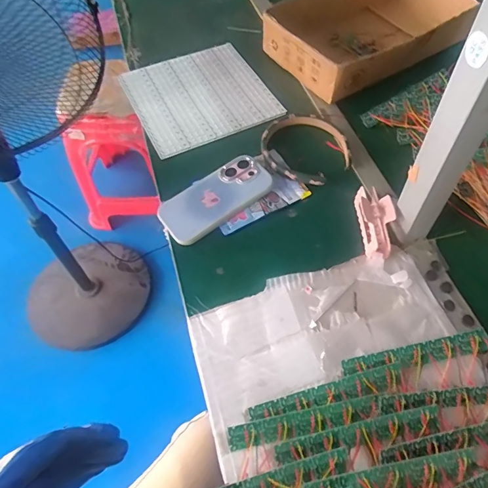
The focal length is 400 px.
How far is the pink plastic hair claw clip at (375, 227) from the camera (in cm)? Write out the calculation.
Endpoints: (362, 186), (379, 260)
Real size: about 10.5 cm
Size in pixels = sqrt((379 - 362)^2 + (260 - 186)^2) = 76 px
Depth = focal length * real size / size in pixels = 400 * 10.5 / 76 = 55.3 cm
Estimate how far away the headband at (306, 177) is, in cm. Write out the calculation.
Endpoints: (260, 150), (349, 150)
Real size: about 14.5 cm
Size in pixels = 349 - 260 = 89 px
Depth = focal length * real size / size in pixels = 400 * 14.5 / 89 = 65.2 cm
